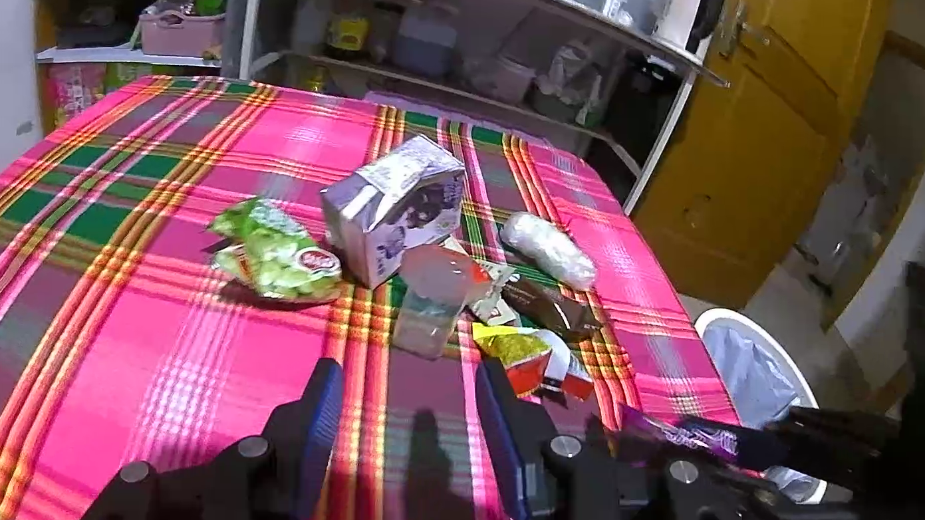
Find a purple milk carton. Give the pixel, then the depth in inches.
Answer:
397,210, 7.8 in
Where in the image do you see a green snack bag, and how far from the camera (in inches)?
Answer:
278,257, 7.4 in
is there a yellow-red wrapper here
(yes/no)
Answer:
yes
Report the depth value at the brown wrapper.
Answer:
8.9 in
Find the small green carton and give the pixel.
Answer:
not in view
